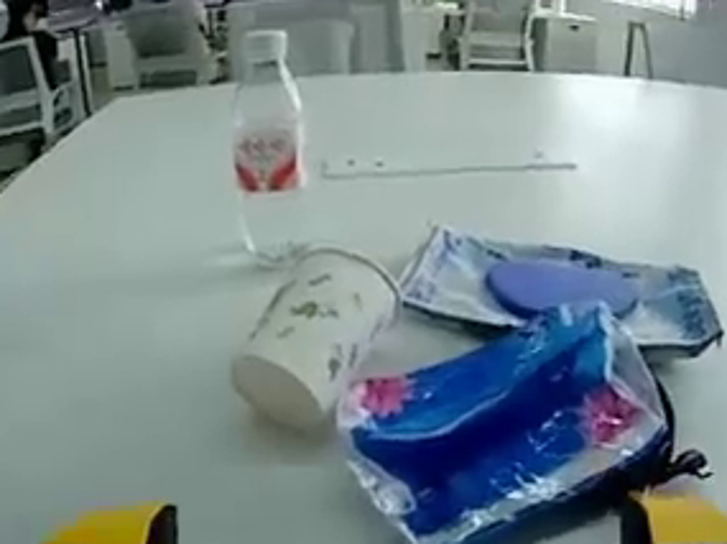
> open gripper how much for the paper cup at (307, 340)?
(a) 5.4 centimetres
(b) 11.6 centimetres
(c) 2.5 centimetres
a
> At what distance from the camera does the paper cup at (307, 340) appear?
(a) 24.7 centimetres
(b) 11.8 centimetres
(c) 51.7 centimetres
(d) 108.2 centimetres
a
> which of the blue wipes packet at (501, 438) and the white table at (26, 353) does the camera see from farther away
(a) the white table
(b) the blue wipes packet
a
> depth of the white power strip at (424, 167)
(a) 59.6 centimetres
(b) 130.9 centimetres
a
